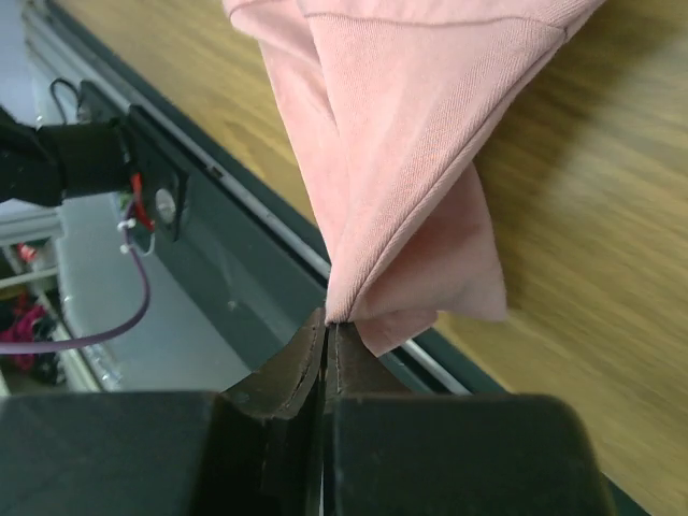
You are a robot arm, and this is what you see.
Camera-wise, the surface at (371, 81) or the surface at (296, 321), which is closer? That's the surface at (371, 81).
I need to know which is nearer the camera, the surface at (39, 61) or the surface at (567, 60). That's the surface at (567, 60).
Given the surface at (502, 360) and the surface at (461, 123), return the one closer to the camera. Should be the surface at (461, 123).
I need to know if the surface at (183, 255) is closer than 50 cm to the camera. yes
How far does the surface at (296, 321) sit from the surface at (567, 60)? A rough figure will do. It comes to 22 cm.
Not the pixel distance, the real one: how far is the surface at (183, 255) from the surface at (461, 123)? A rough figure will do. Roughly 33 cm in a straight line.
